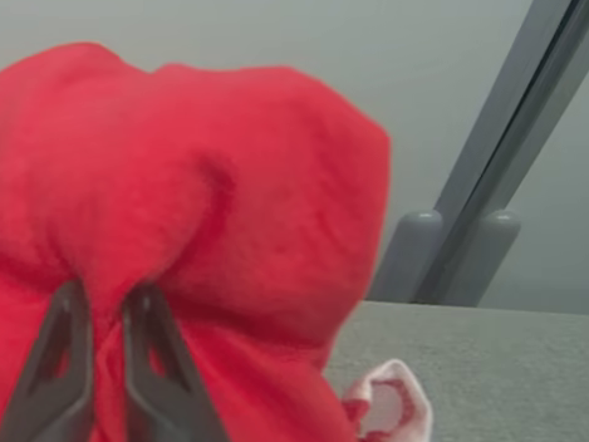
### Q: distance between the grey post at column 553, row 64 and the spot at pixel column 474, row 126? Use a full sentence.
The spot at pixel column 474, row 126 lies at a distance from the grey post at column 553, row 64 of about 73 mm.

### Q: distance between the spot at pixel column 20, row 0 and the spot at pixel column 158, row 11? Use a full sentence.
The spot at pixel column 158, row 11 lies at a distance from the spot at pixel column 20, row 0 of about 111 mm.

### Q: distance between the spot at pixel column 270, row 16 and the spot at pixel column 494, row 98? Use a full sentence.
The spot at pixel column 494, row 98 lies at a distance from the spot at pixel column 270, row 16 of about 205 mm.

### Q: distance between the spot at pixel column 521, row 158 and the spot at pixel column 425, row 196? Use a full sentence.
The spot at pixel column 425, row 196 lies at a distance from the spot at pixel column 521, row 158 of about 88 mm.

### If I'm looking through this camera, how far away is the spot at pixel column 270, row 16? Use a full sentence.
In camera coordinates, the spot at pixel column 270, row 16 has a depth of 500 mm.

